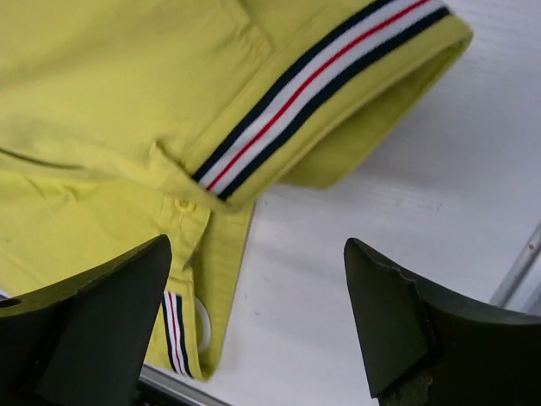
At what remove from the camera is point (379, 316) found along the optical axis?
0.103 m

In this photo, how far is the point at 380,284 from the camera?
0.103m

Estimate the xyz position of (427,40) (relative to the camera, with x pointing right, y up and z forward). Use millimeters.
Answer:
(63, 65, 135)

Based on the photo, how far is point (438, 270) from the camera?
218mm

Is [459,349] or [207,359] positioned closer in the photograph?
[459,349]

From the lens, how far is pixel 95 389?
0.279 feet

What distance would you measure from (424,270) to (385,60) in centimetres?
14.3

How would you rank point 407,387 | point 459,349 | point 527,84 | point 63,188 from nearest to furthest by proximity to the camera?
point 459,349 < point 407,387 < point 527,84 < point 63,188

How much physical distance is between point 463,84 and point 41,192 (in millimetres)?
337

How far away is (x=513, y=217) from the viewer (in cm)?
19.2

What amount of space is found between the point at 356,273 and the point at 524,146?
127 millimetres

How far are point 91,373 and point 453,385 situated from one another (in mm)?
84

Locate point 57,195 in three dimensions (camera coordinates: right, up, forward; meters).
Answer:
(-0.190, 0.007, 0.298)

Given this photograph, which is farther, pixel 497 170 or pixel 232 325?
pixel 232 325

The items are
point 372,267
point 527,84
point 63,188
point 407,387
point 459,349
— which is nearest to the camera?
point 459,349

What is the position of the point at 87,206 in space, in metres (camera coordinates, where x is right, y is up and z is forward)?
(-0.160, -0.003, 0.293)

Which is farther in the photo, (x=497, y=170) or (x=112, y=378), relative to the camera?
(x=497, y=170)

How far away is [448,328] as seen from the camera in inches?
2.55

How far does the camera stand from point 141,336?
0.381 feet

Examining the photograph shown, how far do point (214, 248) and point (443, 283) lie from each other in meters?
0.166

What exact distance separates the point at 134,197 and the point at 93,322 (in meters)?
0.203

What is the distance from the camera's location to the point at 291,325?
27.6 cm

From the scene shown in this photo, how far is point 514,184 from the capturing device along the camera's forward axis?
186mm
